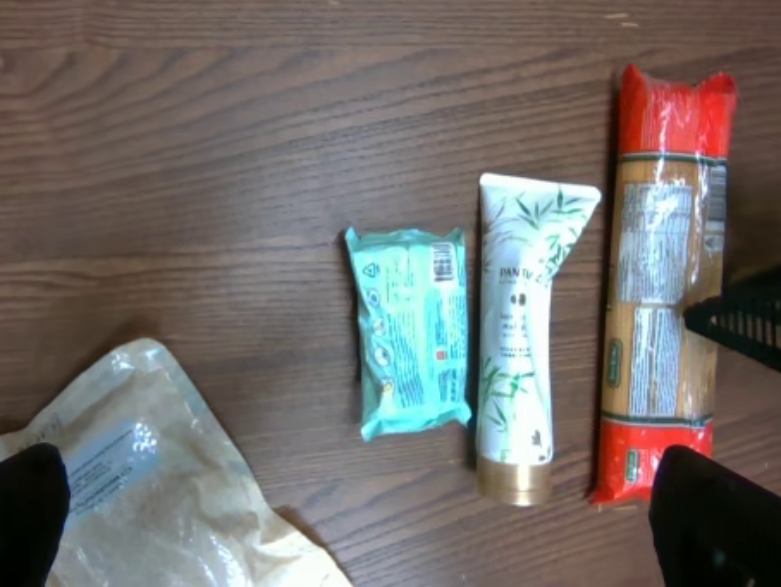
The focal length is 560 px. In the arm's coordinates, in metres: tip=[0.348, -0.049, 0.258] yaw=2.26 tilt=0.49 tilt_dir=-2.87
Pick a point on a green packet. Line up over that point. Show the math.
Green packet: at (406, 260)
Going straight down, the gripper lands at: (260, 326)
Gap right in the image ≈ 0.088 m
Gap up in the image ≈ 0.042 m
Image right, in the arm's axes = (cos(yaw), sin(yaw)) = (cos(2.26), sin(2.26)) = (-0.636, 0.772)
Image up, in the arm's axes = (-sin(yaw), cos(yaw)) = (-0.772, -0.636)
Move = gap right * image right + gap up * image up = 0.088 * (-0.636, 0.772) + 0.042 * (-0.772, -0.636) = (-0.088, 0.041) m
Goal = tip + move = (0.348, -0.049) + (-0.088, 0.041) = (0.260, -0.008) m
Length of the move = sqrt((-0.088)^2 + 0.041^2) = 0.097 m
Lined up before the move (within 0.02 m)? 0.097 >= 0.02, so no
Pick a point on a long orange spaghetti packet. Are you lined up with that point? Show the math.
Long orange spaghetti packet: at (675, 114)
Going straight down, the gripper lands at: (260, 326)
Gap right in the image ≈ 0.269 m
Gap up in the image ≈ 0.141 m
Image right, in the arm's axes = (cos(yaw), sin(yaw)) = (cos(2.26), sin(2.26)) = (-0.636, 0.772)
Image up, in the arm's axes = (-sin(yaw), cos(yaw)) = (-0.772, -0.636)
Move = gap right * image right + gap up * image up = 0.269 * (-0.636, 0.772) + 0.141 * (-0.772, -0.636) = (-0.280, 0.118) m
Goal = tip + move = (0.348, -0.049) + (-0.280, 0.118) = (0.068, 0.069) m
Length of the move = sqrt((-0.280)^2 + 0.118^2) = 0.304 m
Lined up (within 0.02 m)? 0.304 >= 0.02, so no
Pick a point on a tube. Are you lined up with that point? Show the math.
Tube: at (537, 210)
Going straight down, the gripper lands at: (260, 326)
Gap right in the image ≈ 0.174 m
Gap up in the image ≈ 0.076 m
Image right, in the arm's axes = (cos(yaw), sin(yaw)) = (cos(2.26), sin(2.26)) = (-0.636, 0.772)
Image up, in the arm's axes = (-sin(yaw), cos(yaw)) = (-0.772, -0.636)
Move = gap right * image right + gap up * image up = 0.174 * (-0.636, 0.772) + 0.076 * (-0.772, -0.636) = (-0.169, 0.086) m
Goal = tip + move = (0.348, -0.049) + (-0.169, 0.086) = (0.179, 0.037) m
Length of the move = sqrt((-0.169)^2 + 0.086^2) = 0.190 m
Lined up (within 0.02 m)? 0.190 >= 0.02, so no
